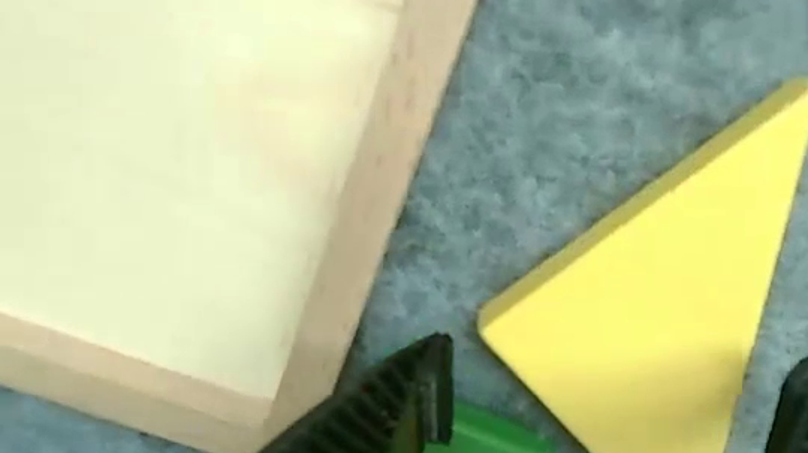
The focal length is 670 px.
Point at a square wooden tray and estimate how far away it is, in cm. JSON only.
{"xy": [135, 302], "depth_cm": 12.7}
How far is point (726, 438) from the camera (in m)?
0.129
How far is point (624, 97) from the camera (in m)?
0.114
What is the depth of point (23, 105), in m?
0.113
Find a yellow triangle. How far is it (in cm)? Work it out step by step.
Position in the image: (630, 331)
Endpoints: (548, 259), (758, 318)
Size in pixels = √((758 − 548)² + (318 − 259)²) = 218 px
Actual size ≈ 3.8 cm
Depth = focal length × actual size ÷ size in pixels = 670 × 3.8 ÷ 218 = 11.7 cm
